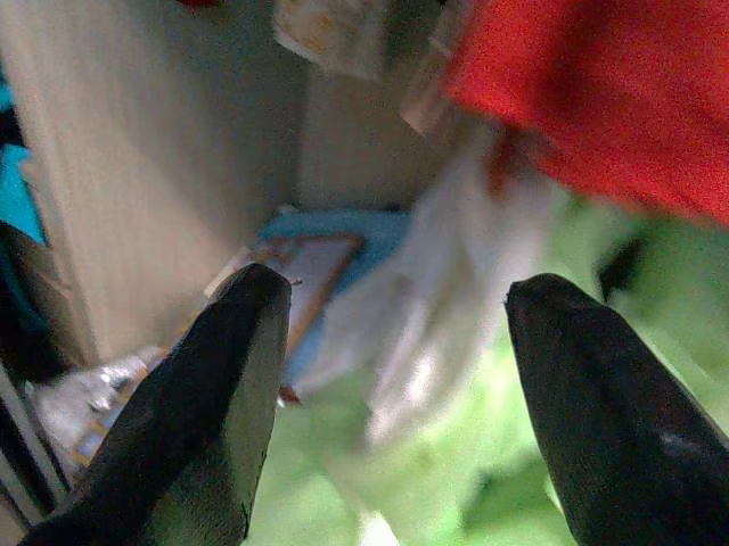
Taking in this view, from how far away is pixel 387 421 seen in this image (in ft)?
0.681

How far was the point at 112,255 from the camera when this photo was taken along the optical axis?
1.694ft

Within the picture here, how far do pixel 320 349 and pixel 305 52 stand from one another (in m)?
0.292

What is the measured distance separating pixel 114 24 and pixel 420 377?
41.4 centimetres

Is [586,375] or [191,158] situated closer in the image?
[586,375]

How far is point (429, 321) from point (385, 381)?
36 millimetres

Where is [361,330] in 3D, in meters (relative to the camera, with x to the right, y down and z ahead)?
(-0.002, 0.061, 0.469)

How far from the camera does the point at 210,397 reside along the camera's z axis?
0.060 m

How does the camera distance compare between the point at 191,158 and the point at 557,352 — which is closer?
the point at 557,352

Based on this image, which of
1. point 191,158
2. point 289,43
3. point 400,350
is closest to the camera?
point 400,350

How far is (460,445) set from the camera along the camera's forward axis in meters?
0.212

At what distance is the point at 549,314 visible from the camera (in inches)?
3.24

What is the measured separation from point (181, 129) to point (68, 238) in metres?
0.164

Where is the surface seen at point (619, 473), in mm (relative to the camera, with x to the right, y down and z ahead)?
(34, 27, 61)

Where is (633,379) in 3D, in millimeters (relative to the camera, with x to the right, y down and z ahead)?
(37, 15, 63)

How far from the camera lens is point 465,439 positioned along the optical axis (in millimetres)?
212

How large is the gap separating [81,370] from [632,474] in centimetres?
64.9

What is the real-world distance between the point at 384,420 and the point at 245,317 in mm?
150

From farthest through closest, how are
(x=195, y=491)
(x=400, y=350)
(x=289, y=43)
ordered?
(x=289, y=43)
(x=400, y=350)
(x=195, y=491)

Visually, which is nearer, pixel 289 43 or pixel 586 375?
pixel 586 375

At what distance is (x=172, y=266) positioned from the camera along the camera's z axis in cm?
60.3

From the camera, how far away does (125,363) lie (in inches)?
23.44

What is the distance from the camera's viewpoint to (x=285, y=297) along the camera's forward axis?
0.312ft
